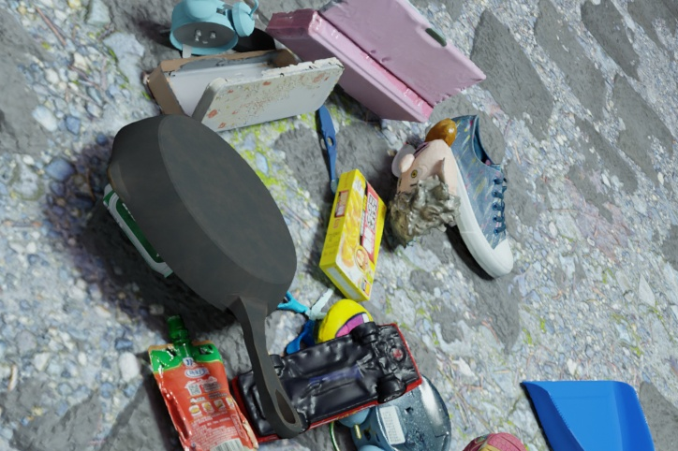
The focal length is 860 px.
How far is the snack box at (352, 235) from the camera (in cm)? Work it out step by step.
Edges: (363, 174), (340, 291)
True size across the line of sight ≈ 14.3 cm
Size in pixels = √((363 - 340)² + (291 - 174)²) = 119 px
Distance = focal length · true size / size in pixels = 860 · 14.3 / 119 = 103.3 cm
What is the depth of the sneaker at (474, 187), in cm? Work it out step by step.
Edges: (470, 114), (491, 276)
True size across the line of sight ≈ 22.6 cm
Size in pixels = √((491 - 470)² + (276 - 114)²) = 163 px
Distance = focal length · true size / size in pixels = 860 · 22.6 / 163 = 119.2 cm
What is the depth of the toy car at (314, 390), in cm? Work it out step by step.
Edges: (243, 406), (410, 350)
True size across the line of sight ≈ 17.9 cm
Size in pixels = √((410 - 243)² + (406 - 350)²) = 176 px
Distance = focal length · true size / size in pixels = 860 · 17.9 / 176 = 87.5 cm
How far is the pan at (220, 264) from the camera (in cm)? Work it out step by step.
Edges: (113, 141), (304, 426)
True size across the line of sight ≈ 32.5 cm
Size in pixels = √((304 - 113)² + (426 - 141)²) = 343 px
Distance = focal length · true size / size in pixels = 860 · 32.5 / 343 = 81.5 cm
